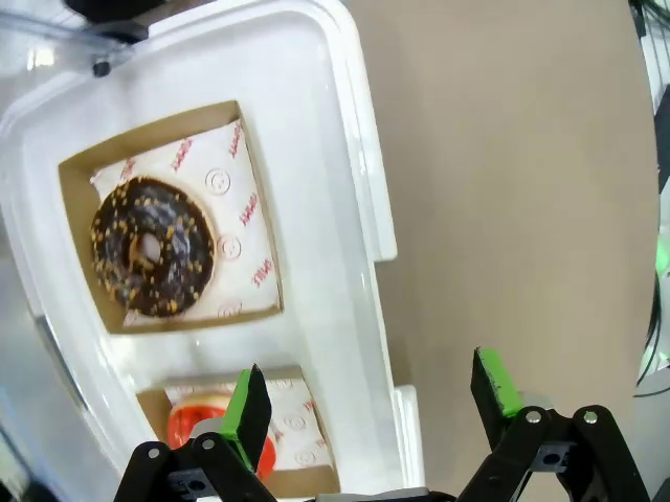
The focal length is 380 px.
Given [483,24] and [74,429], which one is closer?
[483,24]

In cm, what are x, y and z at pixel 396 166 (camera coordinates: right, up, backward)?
(4.1, 5.8, -24.0)

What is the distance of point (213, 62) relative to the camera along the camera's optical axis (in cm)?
21.2

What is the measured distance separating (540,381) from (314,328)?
20.3 centimetres

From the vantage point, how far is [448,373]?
0.282 metres

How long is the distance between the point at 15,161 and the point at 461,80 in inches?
14.14

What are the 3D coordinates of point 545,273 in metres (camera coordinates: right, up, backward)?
(0.161, -0.013, -0.258)

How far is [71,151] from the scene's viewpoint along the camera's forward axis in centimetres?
23.5

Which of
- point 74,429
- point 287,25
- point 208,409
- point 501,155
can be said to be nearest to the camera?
point 287,25

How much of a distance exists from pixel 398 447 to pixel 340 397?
0.065 m

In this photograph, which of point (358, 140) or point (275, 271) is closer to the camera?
point (358, 140)

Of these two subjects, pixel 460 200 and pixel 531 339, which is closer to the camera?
pixel 460 200

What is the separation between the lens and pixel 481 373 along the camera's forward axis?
12.2 cm

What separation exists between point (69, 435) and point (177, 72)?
1.200 ft

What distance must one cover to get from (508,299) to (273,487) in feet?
0.846

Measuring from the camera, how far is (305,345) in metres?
0.270

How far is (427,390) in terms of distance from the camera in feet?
0.940

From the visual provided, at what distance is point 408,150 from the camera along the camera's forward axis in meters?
0.236

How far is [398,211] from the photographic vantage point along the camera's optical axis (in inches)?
9.76

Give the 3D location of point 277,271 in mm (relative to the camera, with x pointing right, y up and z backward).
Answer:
(-36, -10, -245)

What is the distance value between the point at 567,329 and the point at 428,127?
0.661 feet

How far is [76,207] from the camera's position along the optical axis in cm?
22.4

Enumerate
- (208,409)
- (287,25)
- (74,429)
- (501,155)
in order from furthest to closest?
1. (74,429)
2. (208,409)
3. (501,155)
4. (287,25)
